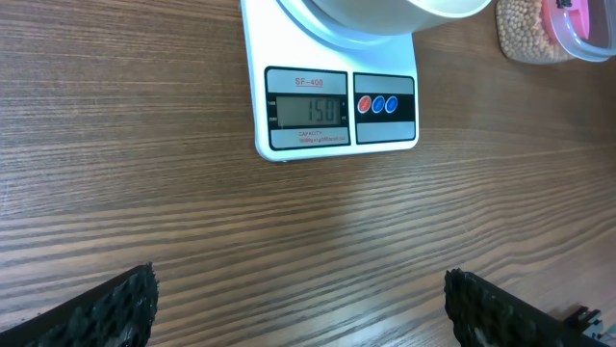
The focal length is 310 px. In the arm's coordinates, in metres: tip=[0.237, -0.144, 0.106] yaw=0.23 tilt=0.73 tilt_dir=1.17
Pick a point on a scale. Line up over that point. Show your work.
Scale: pixel (334, 72)
Going straight down, the gripper lands at: (218, 244)
Gap right in the image ~ 0.073 m
Gap up in the image ~ 0.124 m
Image right, in the arm's axes = (cos(yaw), sin(yaw)) = (cos(0.23), sin(0.23)) = (0.974, 0.228)
Image up, in the arm's axes = (-sin(yaw), cos(yaw)) = (-0.228, 0.974)
Move = gap right * image right + gap up * image up = 0.073 * (0.974, 0.228) + 0.124 * (-0.228, 0.974) = (0.043, 0.137) m
Goal = tip + move = (0.237, -0.144) + (0.043, 0.137) = (0.280, -0.007) m
Distance to move = sqrt(0.043**2 + 0.137**2) = 0.144 m
Already lined up (within 0.02 m)? 0.144 >= 0.02, so no
